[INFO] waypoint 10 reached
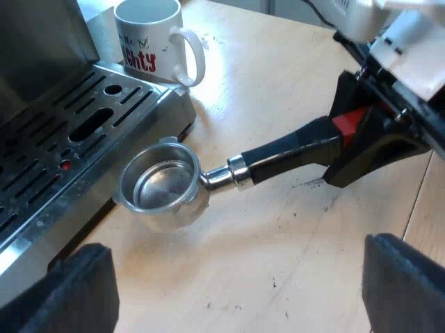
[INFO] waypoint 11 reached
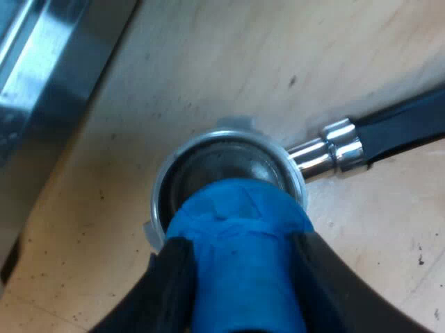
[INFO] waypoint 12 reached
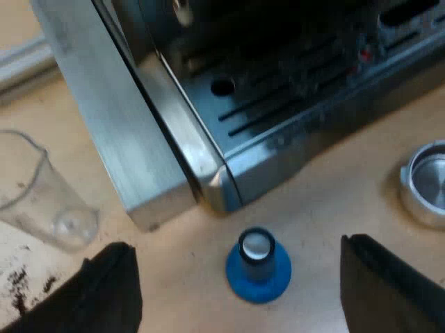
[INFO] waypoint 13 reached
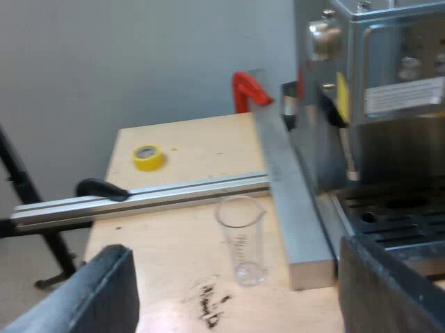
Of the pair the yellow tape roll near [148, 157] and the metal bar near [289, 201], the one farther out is the yellow tape roll.
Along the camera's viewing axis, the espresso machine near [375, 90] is 36.2cm out.
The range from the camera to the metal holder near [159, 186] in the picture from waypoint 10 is 32.4cm.
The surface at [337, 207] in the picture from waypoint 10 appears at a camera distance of 41.4cm.
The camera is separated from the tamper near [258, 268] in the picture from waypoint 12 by 26.4cm.
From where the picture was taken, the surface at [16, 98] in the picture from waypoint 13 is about 113.6cm away.
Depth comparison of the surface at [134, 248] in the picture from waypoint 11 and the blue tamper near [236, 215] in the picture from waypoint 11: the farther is the surface at [134, 248] in the picture from waypoint 11.
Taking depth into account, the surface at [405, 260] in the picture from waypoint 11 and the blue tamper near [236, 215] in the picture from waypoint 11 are 11.9cm apart.
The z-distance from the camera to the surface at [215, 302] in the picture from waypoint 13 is 52.5cm.
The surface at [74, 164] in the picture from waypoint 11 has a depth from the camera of 19.8cm.
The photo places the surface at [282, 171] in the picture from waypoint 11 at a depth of 16.5cm.
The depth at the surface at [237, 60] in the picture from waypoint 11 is 20.1cm.
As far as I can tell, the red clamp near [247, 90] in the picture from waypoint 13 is 86.6cm from the camera.
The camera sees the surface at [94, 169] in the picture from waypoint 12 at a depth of 34.5cm.
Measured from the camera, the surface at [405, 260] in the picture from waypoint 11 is 20.4cm away.
